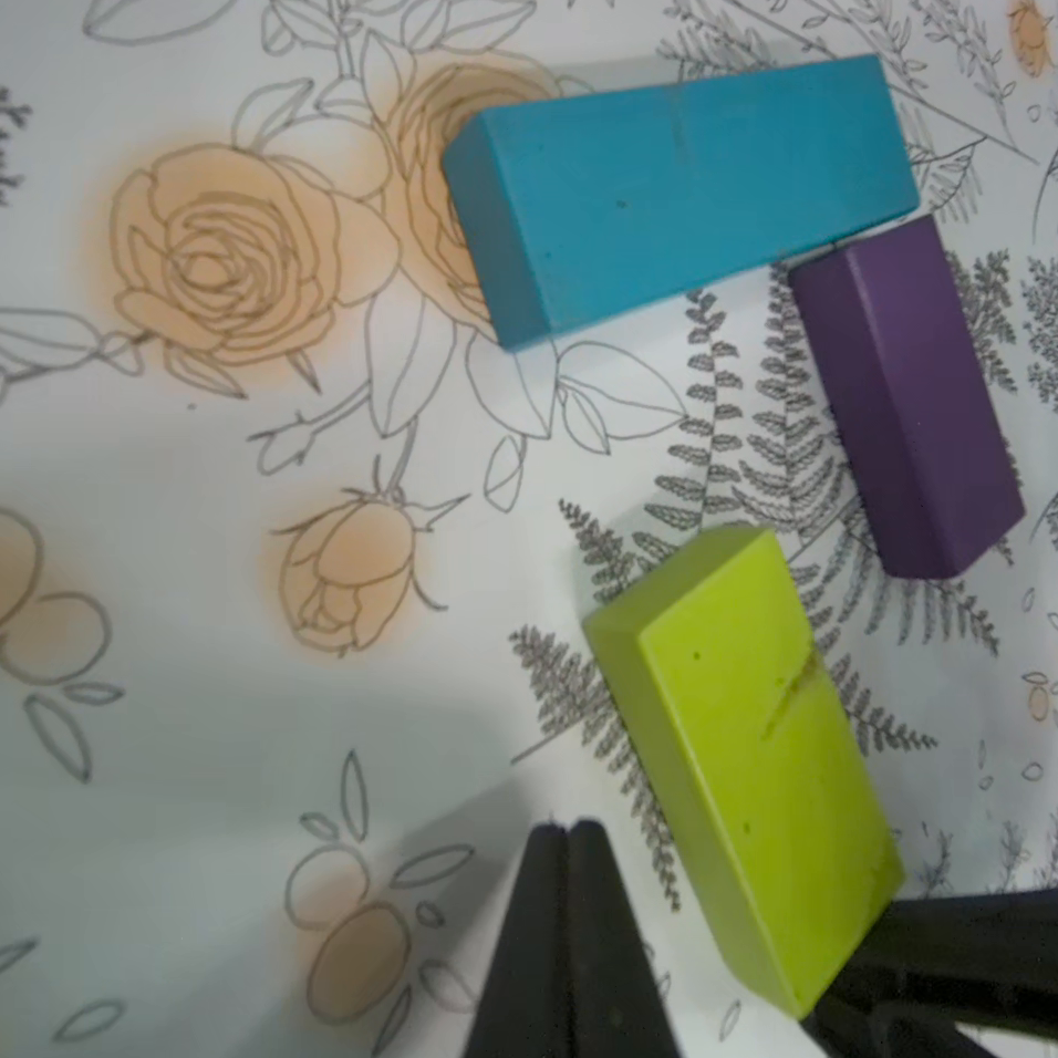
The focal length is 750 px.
Prompt: Determine whether the purple block at x=880, y=308 is wider than 5 centimeters. Answer in JSON.
Response: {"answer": false}

Prompt: What's the biggest dimension of the purple block at x=880, y=308 (centimetres)? Answer in JSON.
Response: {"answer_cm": 5.9}

Prompt: From the camera's point of view, is the purple block at x=880, y=308 or the short yellow block at x=703, y=640 farther away? Answer in JSON.
Response: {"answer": "purple block"}

